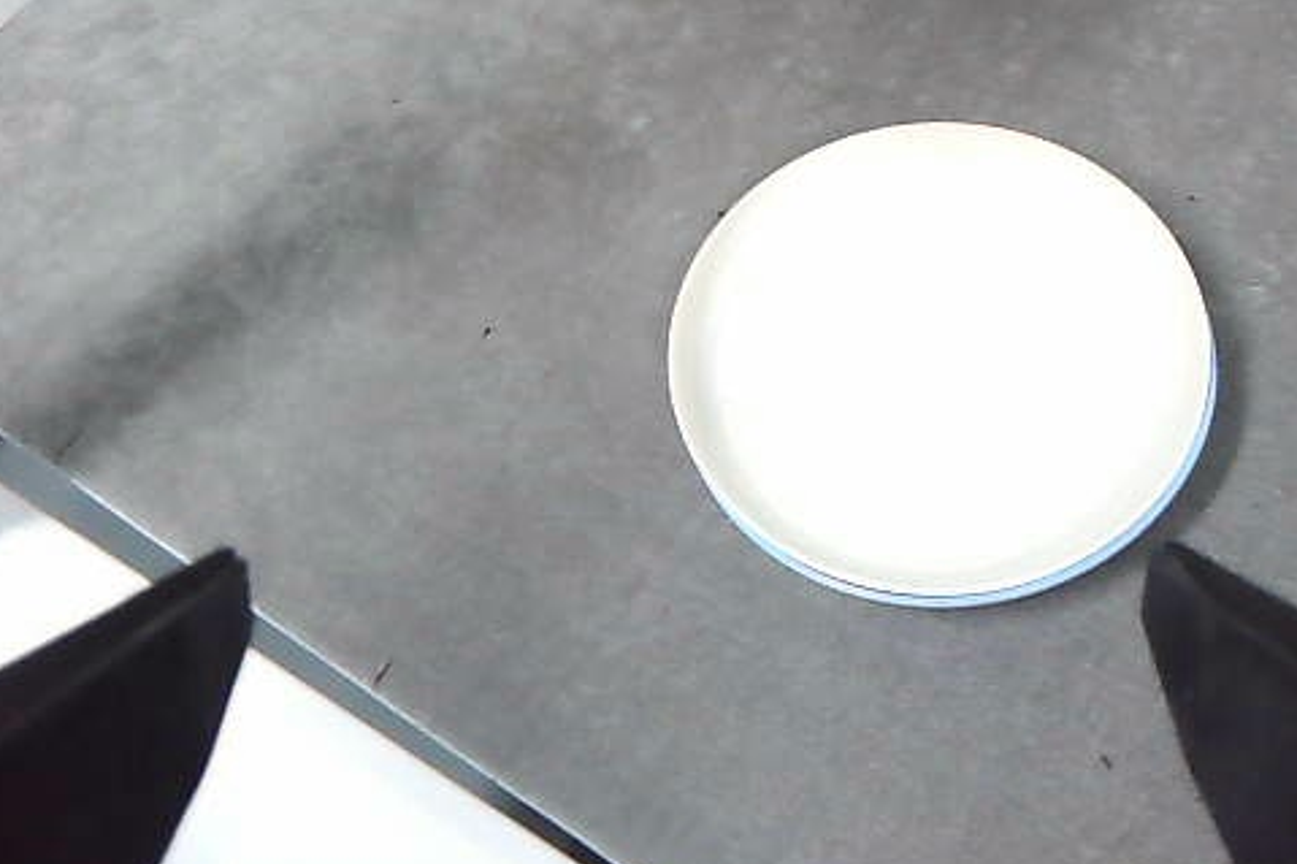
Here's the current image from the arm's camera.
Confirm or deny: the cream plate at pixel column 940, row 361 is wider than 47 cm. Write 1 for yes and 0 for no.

0

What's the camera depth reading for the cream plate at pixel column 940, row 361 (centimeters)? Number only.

48.8

